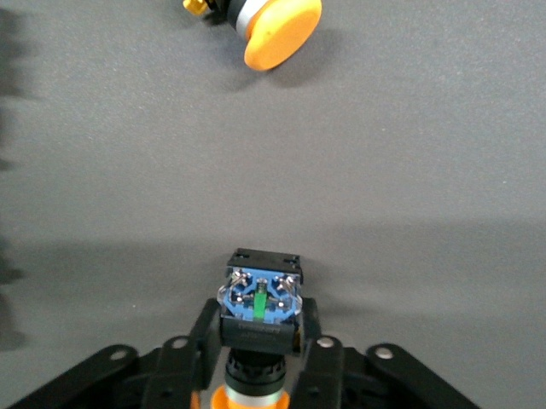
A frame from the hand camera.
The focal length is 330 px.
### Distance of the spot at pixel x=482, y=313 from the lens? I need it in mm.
about 169 millimetres

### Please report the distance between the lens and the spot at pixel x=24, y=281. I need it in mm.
about 177 millimetres

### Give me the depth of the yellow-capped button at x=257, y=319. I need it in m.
about 0.138 metres

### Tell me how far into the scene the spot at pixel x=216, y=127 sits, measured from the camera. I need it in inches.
about 6.3 inches

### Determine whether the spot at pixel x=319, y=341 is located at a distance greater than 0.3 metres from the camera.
no

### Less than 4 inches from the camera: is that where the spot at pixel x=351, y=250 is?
no

